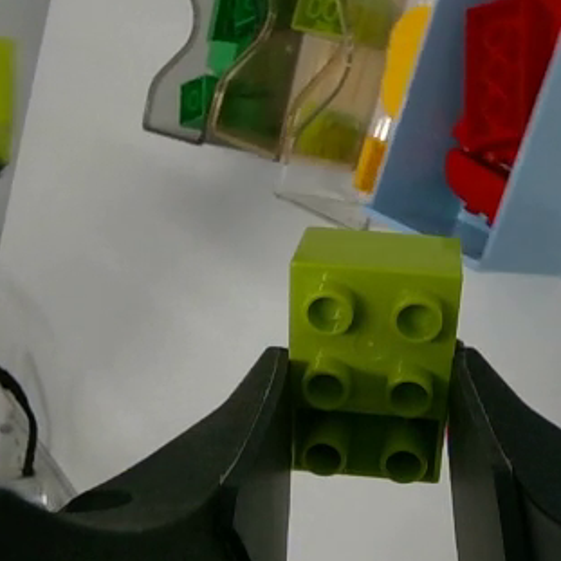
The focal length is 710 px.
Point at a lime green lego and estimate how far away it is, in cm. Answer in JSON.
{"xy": [376, 296], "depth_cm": 13.0}
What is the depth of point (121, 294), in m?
0.638
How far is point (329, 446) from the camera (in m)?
0.143
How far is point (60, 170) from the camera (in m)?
0.742
